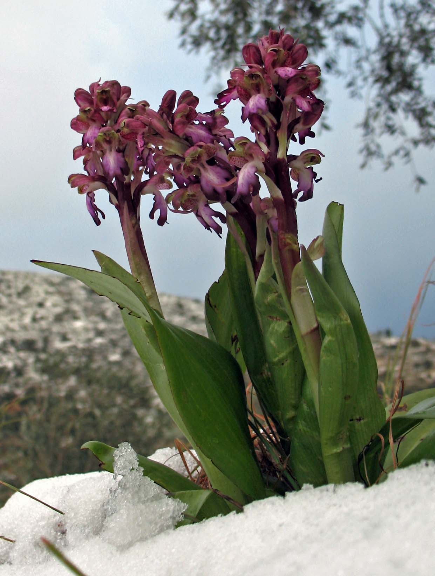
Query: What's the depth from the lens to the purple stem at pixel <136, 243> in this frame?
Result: about 610 mm
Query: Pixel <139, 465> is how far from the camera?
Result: about 601 mm
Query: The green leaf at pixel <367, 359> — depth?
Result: about 576 mm
